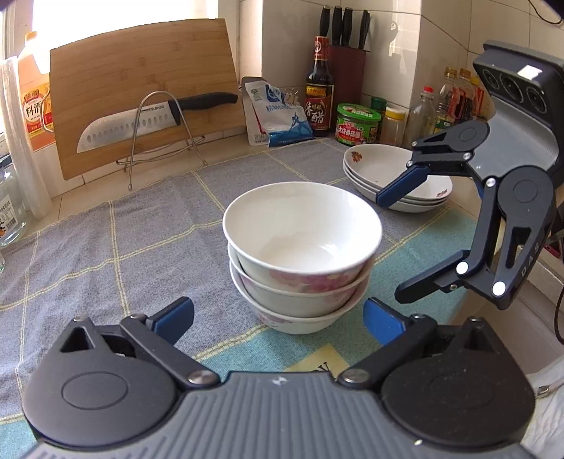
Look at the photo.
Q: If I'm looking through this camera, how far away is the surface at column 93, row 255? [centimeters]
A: 27 centimeters.
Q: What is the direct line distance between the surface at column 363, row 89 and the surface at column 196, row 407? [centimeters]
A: 74 centimeters.
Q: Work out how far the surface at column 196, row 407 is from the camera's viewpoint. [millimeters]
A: 44 millimeters.
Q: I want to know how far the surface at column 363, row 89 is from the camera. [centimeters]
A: 60 centimeters.
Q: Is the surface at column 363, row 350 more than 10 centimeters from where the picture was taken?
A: Yes.
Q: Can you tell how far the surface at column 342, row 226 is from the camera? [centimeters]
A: 21 centimeters.
